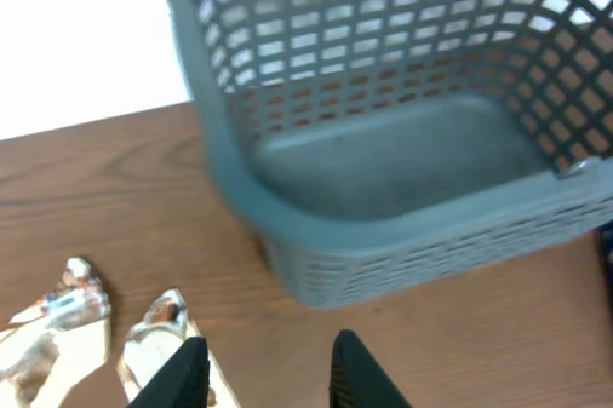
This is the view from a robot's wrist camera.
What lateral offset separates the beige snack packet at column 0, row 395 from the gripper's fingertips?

229 millimetres left

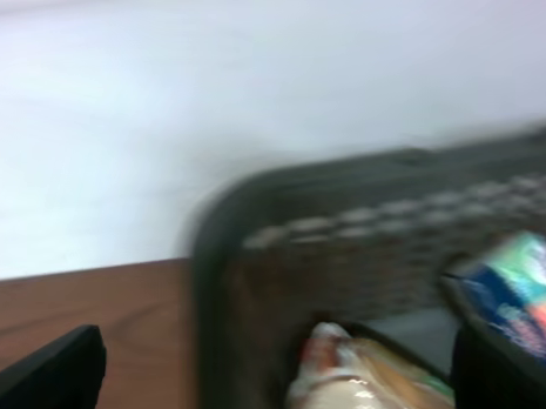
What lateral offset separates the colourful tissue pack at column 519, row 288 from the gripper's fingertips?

223 millimetres right

